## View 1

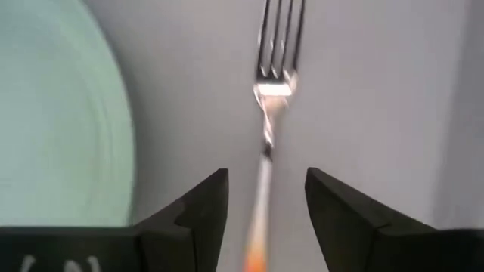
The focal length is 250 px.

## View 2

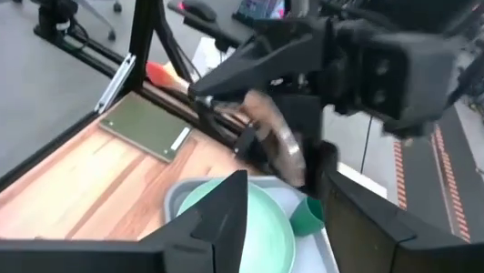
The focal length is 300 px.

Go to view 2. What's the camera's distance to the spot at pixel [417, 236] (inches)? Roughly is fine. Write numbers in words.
two inches
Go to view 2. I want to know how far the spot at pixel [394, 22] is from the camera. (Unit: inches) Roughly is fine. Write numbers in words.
nine inches
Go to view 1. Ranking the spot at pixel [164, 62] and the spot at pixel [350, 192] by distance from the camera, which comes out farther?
the spot at pixel [164, 62]
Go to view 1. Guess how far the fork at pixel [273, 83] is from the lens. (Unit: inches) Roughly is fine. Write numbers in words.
six inches
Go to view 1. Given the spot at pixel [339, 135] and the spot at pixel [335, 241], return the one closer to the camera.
the spot at pixel [335, 241]
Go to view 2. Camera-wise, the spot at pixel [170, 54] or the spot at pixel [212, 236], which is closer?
the spot at pixel [212, 236]
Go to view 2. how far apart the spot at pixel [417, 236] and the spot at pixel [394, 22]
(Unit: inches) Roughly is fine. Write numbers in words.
eight inches
